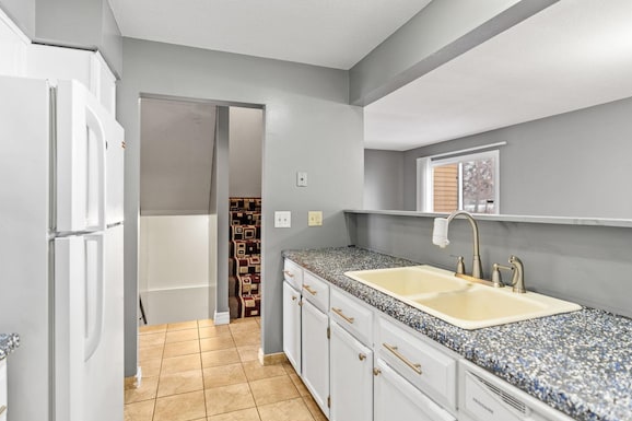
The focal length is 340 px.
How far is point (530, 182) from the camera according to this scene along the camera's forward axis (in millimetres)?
4133

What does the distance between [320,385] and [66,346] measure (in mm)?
1227

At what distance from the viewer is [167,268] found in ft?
13.8

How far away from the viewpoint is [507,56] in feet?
7.86

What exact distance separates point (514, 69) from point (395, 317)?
2.36 meters

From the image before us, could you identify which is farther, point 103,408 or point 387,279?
point 387,279

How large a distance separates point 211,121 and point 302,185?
160 centimetres

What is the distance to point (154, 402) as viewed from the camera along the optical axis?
6.63 feet

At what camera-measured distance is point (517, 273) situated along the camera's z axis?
1370 millimetres

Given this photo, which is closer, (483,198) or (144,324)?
(144,324)

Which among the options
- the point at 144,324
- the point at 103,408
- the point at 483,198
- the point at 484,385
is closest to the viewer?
the point at 484,385

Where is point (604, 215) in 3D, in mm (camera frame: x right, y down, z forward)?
(2861, 57, 3487)

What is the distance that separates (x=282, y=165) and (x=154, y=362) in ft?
5.75

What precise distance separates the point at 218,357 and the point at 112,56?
216cm

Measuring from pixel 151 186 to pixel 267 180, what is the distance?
215 cm

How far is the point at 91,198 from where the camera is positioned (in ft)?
3.76

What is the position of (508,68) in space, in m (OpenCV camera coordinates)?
(1.42, -1.05, 2.59)

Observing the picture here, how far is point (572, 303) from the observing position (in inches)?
48.3

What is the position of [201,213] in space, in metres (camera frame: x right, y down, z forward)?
(-1.46, 0.04, 4.33)

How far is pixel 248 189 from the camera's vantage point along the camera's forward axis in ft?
13.7

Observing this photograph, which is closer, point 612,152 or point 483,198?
point 612,152

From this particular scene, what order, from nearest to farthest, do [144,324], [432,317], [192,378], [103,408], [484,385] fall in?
[484,385], [432,317], [103,408], [192,378], [144,324]

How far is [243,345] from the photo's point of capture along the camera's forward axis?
9.33 feet
